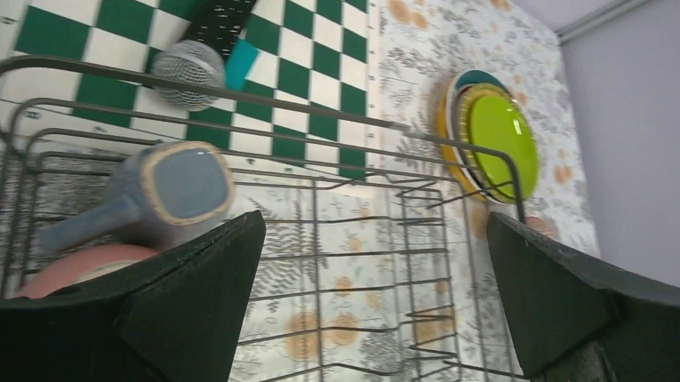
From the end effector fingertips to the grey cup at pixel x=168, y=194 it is 0.110 metres.
